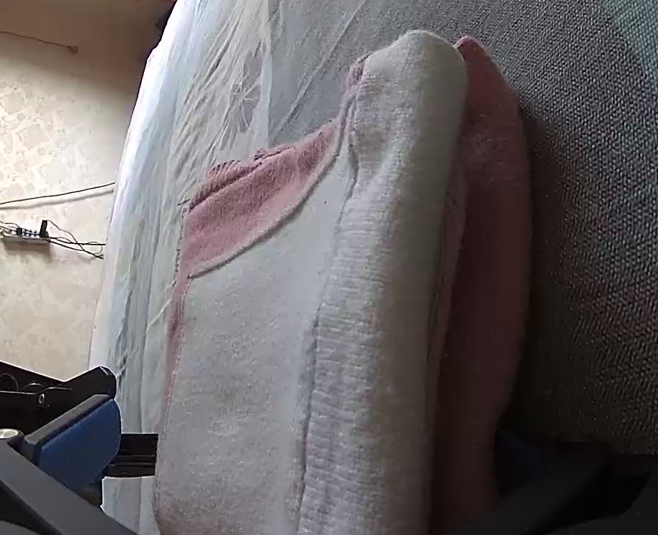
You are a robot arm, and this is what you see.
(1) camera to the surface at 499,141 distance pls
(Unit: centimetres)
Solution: approximately 12.4 centimetres
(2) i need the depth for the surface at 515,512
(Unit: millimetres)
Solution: approximately 65 millimetres
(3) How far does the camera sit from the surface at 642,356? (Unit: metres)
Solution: approximately 0.102 metres
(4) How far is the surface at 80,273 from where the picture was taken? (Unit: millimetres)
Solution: approximately 2026 millimetres
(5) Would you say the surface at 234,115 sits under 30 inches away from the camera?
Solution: yes
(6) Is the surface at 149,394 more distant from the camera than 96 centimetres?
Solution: no
